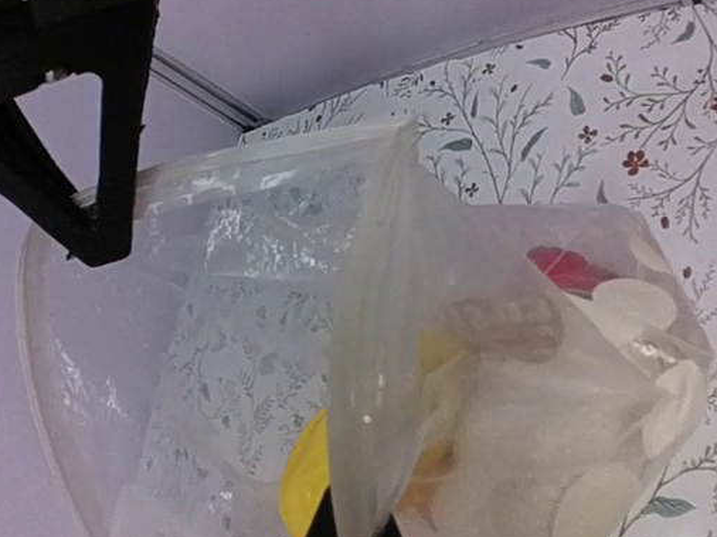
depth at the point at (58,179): 4 in.
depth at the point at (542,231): 12 in.
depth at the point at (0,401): 18 in.
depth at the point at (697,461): 8 in.
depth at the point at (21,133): 4 in.
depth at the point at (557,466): 9 in.
